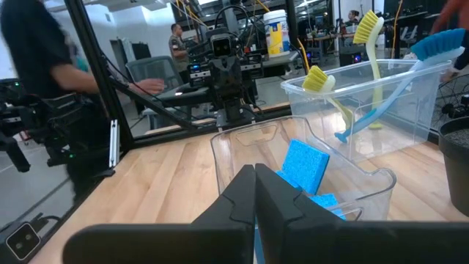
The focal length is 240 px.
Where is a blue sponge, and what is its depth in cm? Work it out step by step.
Location: (306, 160)
Opposite edges: (297, 183), (311, 146)
Size in the image = √((311 − 297)² + (183 − 146)²) = 40 px
True size ≈ 6.2 cm
Depth = focal length × true size ÷ size in the image = 240 × 6.2 ÷ 40 = 37.2 cm
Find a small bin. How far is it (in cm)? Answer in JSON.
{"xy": [406, 119], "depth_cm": 43.8}
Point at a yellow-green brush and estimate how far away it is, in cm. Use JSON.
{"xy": [319, 83], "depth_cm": 37.6}
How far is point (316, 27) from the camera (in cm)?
549.5
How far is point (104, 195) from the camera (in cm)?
52.1
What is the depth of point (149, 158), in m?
0.668
